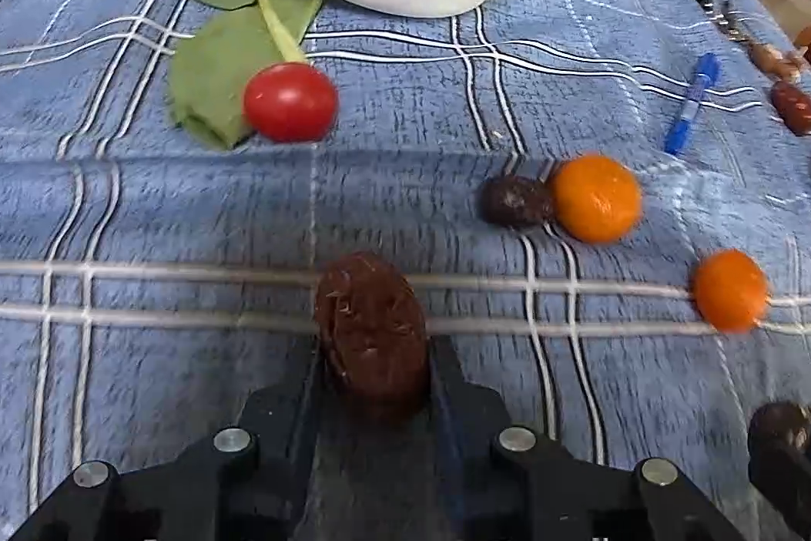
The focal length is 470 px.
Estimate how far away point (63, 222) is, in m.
0.14
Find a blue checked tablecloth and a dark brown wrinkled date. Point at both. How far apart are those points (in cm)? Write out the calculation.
Blue checked tablecloth: at (69, 207), depth ~ 14.2 cm
Dark brown wrinkled date: at (371, 342), depth ~ 11.0 cm
Gap across the image ~ 11.2 cm
Depth gap = 14.2 - 11.0 = 3.2 cm
Total distance = sqrt(gap across the image**2 + depth gap**2) = sqrt(11.2**2 + 3.2**2) = 11.6 cm
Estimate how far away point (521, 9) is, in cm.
24.1
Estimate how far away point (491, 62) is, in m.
0.21
